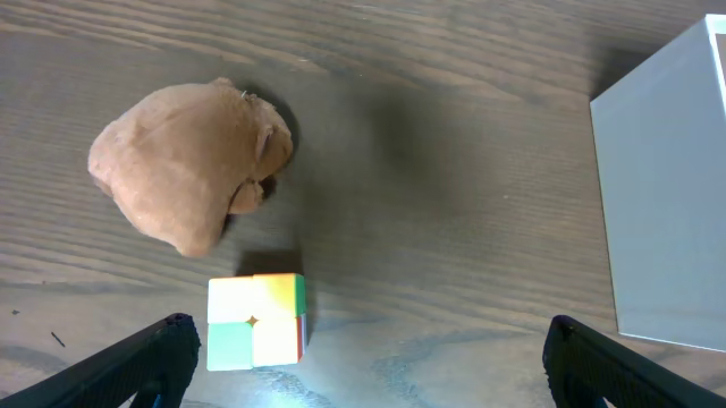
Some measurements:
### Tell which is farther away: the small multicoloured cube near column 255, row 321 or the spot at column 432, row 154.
the spot at column 432, row 154

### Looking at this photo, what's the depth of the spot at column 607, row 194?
around 28.1 centimetres

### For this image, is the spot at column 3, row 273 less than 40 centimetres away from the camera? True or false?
true

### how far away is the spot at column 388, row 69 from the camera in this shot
around 30.0 centimetres

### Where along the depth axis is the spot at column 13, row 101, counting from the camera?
around 27.5 centimetres

